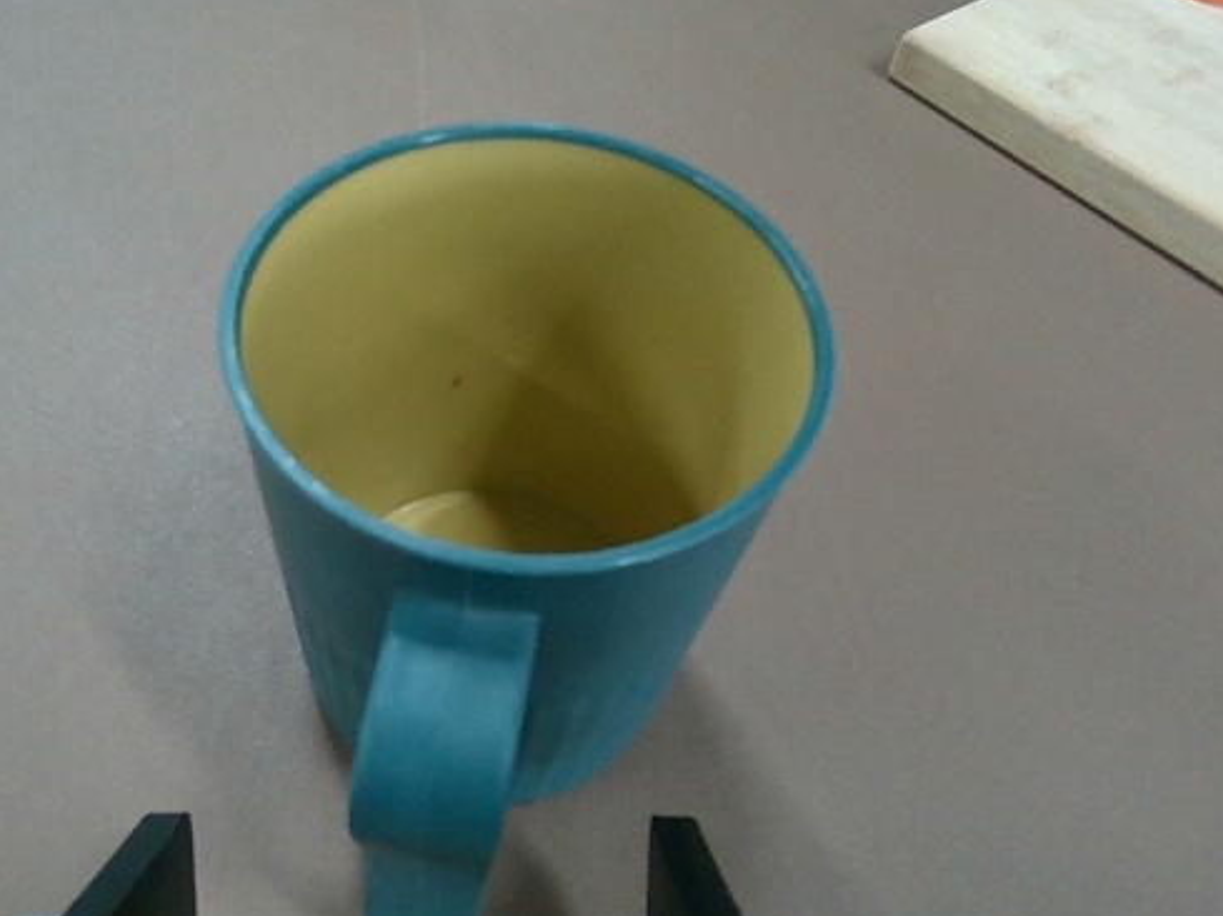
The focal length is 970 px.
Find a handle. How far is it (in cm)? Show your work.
Position in the image: (441, 724)
Edges: (356, 752), (511, 782)
Apparent size = sqrt((511 - 356)**2 + (782 - 752)**2) = 158 px
Actual size ~ 1.8 cm
Depth = focal length * actual size / apparent size = 970 * 1.8 / 158 = 11.1 cm
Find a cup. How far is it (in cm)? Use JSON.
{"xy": [531, 359], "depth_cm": 19.1}
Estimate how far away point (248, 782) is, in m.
0.19
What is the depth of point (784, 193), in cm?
30.3
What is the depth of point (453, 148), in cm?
15.0
